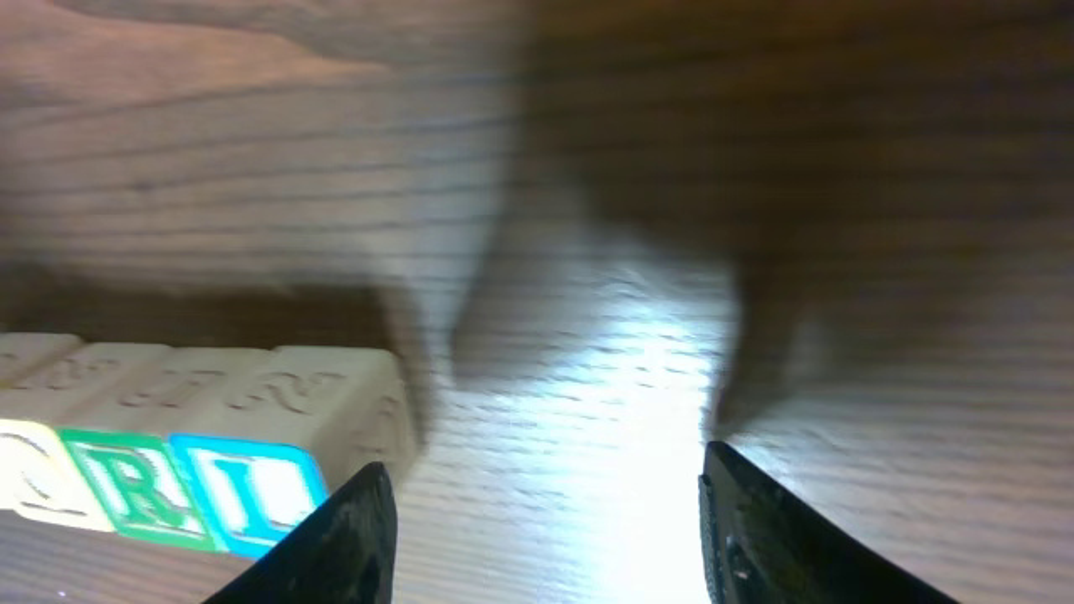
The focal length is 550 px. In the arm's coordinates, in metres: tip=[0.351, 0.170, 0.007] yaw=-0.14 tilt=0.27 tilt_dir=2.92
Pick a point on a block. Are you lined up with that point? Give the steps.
Block: at (125, 462)
Where the gripper would land: (555, 437)
Offset right in the image ≈ -0.075 m
Offset up in the image ≈ 0.002 m
Image right, in the arm's axes = (cos(yaw), sin(yaw)) = (cos(-0.14), sin(-0.14)) = (0.990, -0.140)
Image up, in the arm's axes = (-sin(yaw), cos(yaw)) = (0.140, 0.990)
Move = offset right × image right + offset up × image up = -0.075 × (0.990, -0.140) + 0.002 × (0.140, 0.990) = (-0.074, 0.012) m
New position = tip + move = (0.351, 0.170) + (-0.074, 0.012) = (0.277, 0.182) m
Length of the move = √((-0.074)² + 0.012²) = 0.075 m
Lined up (within 0.02 m)? 0.075 ≥ 0.02, so no
